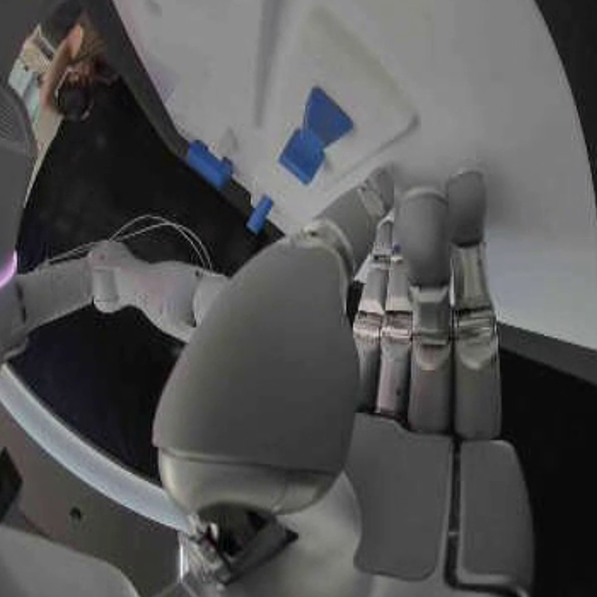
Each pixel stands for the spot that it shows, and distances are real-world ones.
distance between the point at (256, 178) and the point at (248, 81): 150 millimeters
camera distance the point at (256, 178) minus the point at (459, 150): 190 millimeters
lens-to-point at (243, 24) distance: 75 millimeters
